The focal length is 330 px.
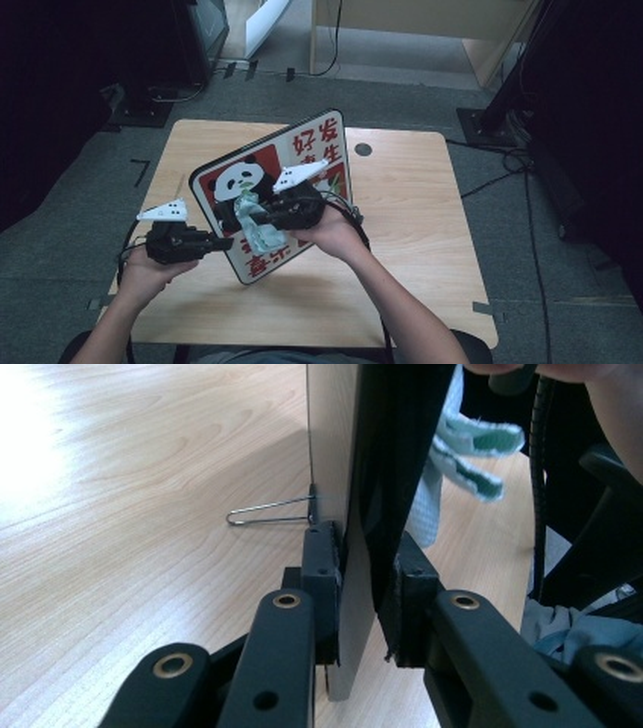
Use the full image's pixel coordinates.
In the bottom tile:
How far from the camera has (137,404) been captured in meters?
0.312

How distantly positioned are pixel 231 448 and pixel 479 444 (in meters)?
0.250

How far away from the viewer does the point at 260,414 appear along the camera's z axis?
1.197ft

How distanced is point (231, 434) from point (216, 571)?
16.1cm

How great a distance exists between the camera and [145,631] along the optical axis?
197 millimetres

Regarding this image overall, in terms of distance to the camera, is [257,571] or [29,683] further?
[257,571]

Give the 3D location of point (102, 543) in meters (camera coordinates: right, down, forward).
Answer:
(-0.148, -0.002, 0.220)

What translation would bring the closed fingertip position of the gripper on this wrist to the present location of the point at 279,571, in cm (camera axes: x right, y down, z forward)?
(-4.2, 1.7, 14.1)

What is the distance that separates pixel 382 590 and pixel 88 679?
17.5 cm

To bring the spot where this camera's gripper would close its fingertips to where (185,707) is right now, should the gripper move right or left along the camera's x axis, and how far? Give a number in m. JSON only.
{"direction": "left", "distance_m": 0.031}

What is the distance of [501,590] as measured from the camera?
0.324 metres

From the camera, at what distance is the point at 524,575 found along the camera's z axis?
35.1cm

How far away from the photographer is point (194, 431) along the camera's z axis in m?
0.314

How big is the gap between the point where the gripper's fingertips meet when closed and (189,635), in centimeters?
14.1

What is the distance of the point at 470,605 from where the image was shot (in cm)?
7.5

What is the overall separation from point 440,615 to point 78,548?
0.765 ft

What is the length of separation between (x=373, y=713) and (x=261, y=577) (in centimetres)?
12.1

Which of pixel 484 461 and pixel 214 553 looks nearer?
pixel 214 553

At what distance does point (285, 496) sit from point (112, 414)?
17.1cm

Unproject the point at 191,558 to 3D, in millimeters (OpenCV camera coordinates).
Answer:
(-93, 9, 235)

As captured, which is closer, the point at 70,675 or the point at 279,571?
the point at 70,675

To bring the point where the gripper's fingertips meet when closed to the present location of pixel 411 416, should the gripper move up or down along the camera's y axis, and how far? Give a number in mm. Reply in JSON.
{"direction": "up", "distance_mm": 24}

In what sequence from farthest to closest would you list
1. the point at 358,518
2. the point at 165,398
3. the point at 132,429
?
the point at 165,398 → the point at 132,429 → the point at 358,518

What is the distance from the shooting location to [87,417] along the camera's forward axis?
0.924 ft

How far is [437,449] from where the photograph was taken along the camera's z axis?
0.125 metres

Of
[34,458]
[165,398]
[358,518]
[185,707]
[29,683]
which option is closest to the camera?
[185,707]

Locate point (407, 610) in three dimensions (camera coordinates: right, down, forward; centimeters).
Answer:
(2.1, 1.5, 7.9)
